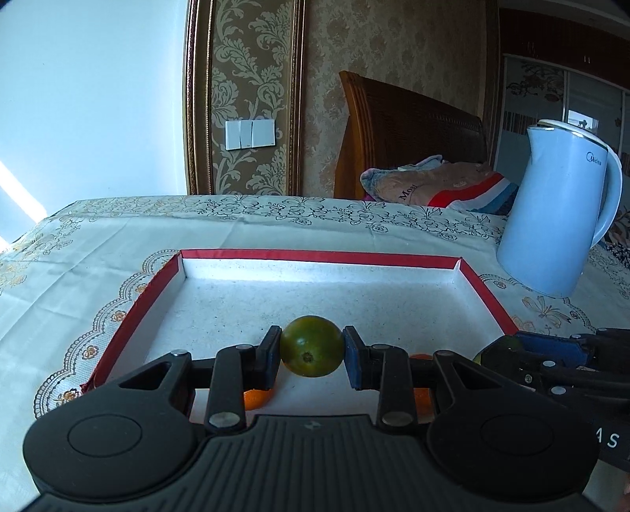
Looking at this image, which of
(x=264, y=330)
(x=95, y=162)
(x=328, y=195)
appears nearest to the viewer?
(x=264, y=330)

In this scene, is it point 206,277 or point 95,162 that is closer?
point 206,277

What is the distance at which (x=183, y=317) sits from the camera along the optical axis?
0.829 feet

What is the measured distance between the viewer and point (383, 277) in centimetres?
31.3

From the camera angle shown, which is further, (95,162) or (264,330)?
(95,162)

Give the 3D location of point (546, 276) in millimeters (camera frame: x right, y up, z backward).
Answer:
(323, -20, -309)

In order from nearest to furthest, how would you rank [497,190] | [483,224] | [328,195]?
1. [483,224]
2. [328,195]
3. [497,190]

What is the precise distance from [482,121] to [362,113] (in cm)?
189.4

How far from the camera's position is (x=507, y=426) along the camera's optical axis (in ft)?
0.160

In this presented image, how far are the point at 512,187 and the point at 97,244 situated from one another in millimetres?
2112

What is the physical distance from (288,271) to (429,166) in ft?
4.370

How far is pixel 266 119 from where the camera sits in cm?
86.7

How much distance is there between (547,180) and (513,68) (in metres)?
3.565

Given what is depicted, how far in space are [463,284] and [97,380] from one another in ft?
1.156

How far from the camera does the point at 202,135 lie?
748 mm

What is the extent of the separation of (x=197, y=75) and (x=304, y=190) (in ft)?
2.035

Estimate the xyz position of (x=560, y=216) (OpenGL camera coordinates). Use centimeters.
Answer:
(32.6, 6.0, -28.0)

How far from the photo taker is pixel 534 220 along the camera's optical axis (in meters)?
0.311

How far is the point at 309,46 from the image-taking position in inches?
34.94

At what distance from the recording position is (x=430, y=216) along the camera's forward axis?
1.762 ft

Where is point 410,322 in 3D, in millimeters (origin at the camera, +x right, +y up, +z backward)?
(94, -57, -263)

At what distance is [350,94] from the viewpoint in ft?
3.393
